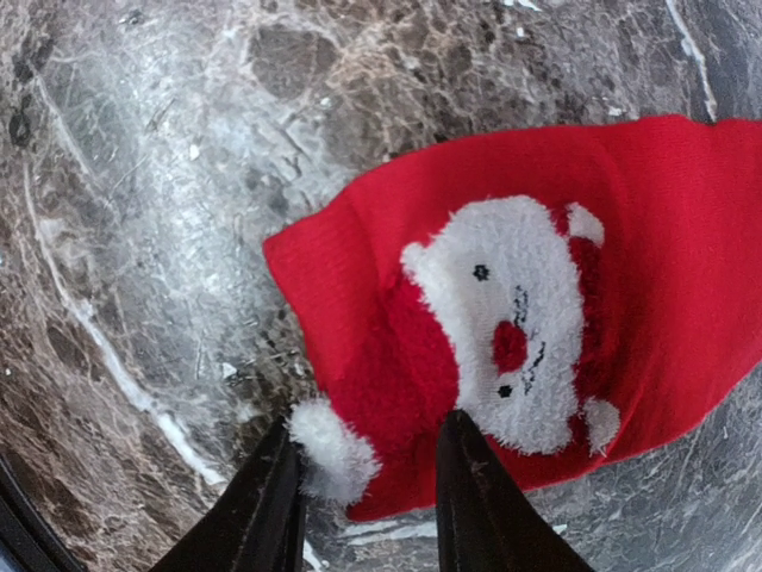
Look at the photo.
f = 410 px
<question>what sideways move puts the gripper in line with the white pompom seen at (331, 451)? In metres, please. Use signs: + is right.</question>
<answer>-0.009</answer>
